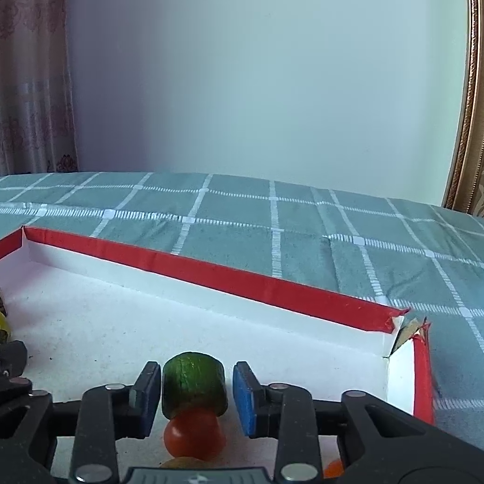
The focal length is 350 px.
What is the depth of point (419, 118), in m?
0.70
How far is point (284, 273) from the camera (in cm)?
29.0
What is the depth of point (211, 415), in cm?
14.0
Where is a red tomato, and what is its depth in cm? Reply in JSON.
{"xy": [194, 434], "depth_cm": 14.0}
